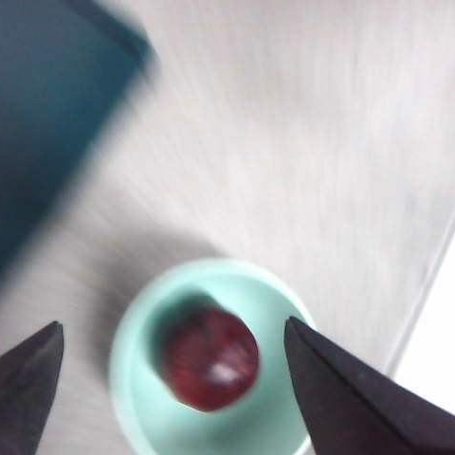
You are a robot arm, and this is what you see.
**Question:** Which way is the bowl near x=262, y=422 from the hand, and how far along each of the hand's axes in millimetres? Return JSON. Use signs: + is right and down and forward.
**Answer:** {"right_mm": 54, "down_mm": 141, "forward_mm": 109}

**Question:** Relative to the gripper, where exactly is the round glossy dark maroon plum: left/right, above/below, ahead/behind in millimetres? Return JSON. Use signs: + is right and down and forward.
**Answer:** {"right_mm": 18, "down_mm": 78, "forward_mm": 95}

